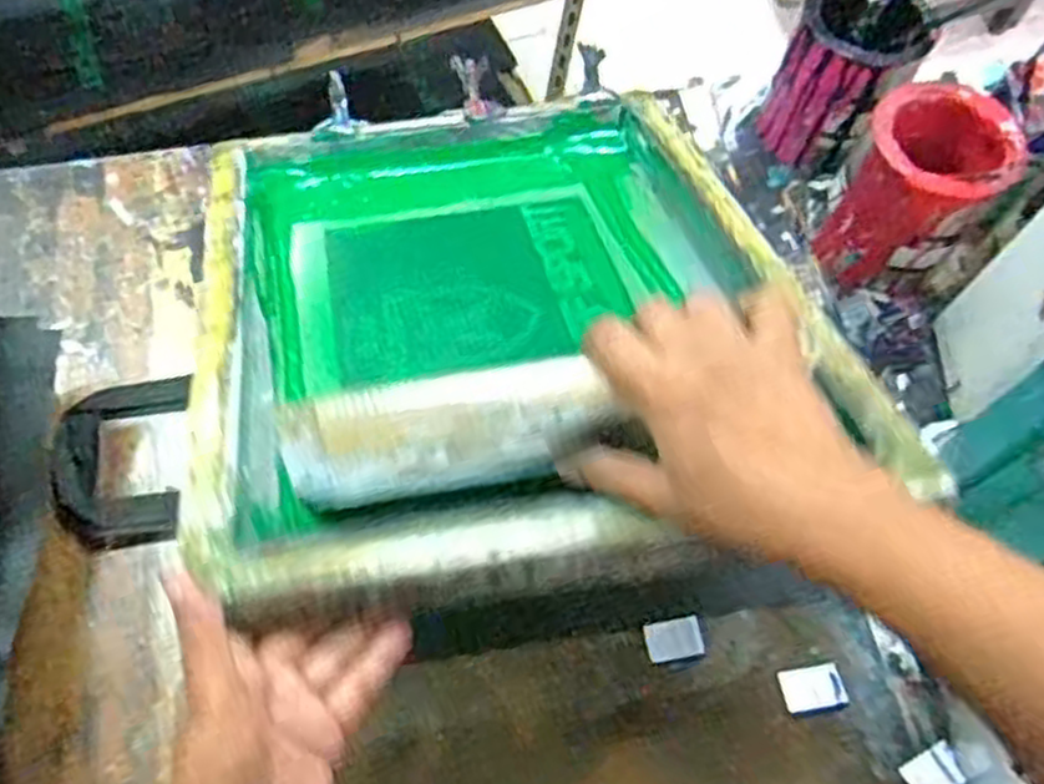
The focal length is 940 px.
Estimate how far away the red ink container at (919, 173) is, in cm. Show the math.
Endpoints: (813, 251), (1014, 117)
Actual size: about 19.5 cm
Size in the image = sqrt((1014 - 813)^2 + (251 - 117)^2) = 242 px
Distance from the camera = focal length * actual size / size in the image = 940 * 19.5 / 242 = 75.7 cm
